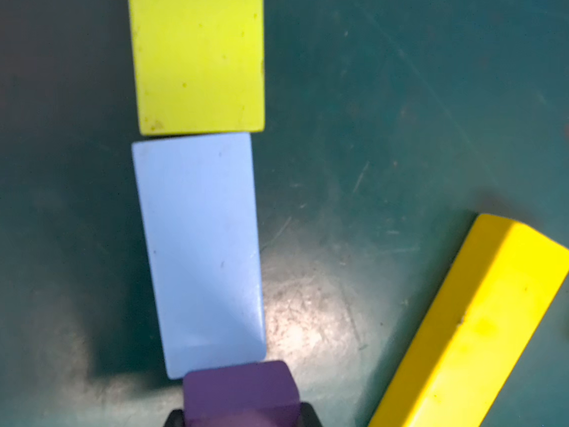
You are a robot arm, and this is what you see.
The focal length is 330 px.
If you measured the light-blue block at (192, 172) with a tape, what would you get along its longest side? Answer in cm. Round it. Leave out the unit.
6
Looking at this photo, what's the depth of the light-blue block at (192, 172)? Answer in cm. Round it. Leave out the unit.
8
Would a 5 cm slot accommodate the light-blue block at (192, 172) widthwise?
yes
